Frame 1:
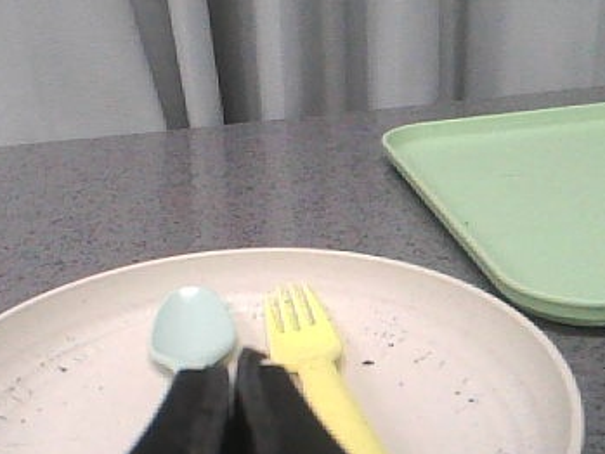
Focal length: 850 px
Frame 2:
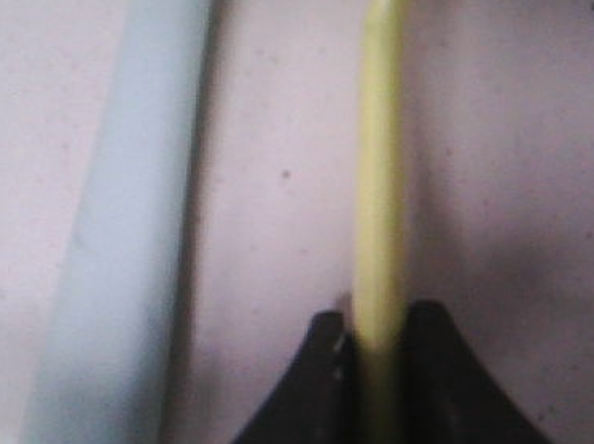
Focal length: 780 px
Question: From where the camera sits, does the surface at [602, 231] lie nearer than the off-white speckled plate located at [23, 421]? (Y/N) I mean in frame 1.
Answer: N

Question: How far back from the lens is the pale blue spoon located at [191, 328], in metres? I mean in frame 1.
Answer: Around 0.315 m.

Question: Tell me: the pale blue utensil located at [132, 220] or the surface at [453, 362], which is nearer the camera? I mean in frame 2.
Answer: The surface at [453, 362] is closest.

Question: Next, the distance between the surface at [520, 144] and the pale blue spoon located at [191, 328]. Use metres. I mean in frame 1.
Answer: That's roughly 0.299 m.

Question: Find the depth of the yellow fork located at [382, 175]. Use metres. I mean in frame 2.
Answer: Around 0.114 m.

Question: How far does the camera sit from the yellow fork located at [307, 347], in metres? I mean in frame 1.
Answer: The yellow fork located at [307, 347] sits about 0.302 m away.

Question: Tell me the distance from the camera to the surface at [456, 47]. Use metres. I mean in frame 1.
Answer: Looks like 0.689 m.

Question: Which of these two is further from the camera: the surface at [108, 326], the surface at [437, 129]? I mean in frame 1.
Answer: My answer is the surface at [437, 129].

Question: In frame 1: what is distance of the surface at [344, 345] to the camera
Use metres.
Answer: 0.318 m or so.

